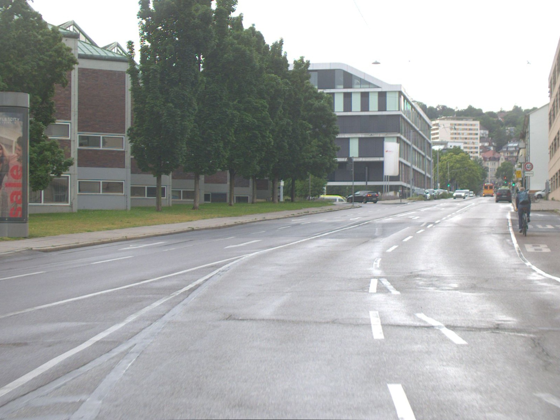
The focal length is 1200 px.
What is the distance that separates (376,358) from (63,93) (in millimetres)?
50855

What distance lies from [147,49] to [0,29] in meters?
19.2

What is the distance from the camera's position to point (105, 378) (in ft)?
32.2

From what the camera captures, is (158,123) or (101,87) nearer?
(158,123)

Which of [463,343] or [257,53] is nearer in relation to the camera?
[463,343]

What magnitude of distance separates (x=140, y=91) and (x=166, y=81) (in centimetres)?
764

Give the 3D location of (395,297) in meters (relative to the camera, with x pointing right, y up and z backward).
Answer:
(1.66, -1.25, -17.32)

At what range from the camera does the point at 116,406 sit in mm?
8592

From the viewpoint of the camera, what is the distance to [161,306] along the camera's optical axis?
1662cm

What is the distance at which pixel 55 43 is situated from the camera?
5557cm

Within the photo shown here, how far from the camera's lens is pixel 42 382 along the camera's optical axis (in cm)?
973

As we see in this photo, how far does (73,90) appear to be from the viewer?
66058 mm

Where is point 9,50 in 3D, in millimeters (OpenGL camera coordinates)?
(-12050, 7066, -53109)

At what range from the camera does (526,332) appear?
1328cm

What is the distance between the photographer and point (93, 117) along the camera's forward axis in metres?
74.6

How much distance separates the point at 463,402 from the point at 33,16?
49029 millimetres

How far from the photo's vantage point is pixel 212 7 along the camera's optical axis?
236 feet

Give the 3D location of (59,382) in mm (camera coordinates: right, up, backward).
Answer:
(-1783, -1388, -9667)

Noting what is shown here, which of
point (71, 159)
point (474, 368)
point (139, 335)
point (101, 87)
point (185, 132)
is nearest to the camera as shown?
point (474, 368)

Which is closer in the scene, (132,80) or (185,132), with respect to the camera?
(185,132)

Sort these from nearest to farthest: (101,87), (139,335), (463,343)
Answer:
(463,343), (139,335), (101,87)

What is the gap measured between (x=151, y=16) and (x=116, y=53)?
5.45 metres

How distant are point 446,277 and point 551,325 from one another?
7374 mm
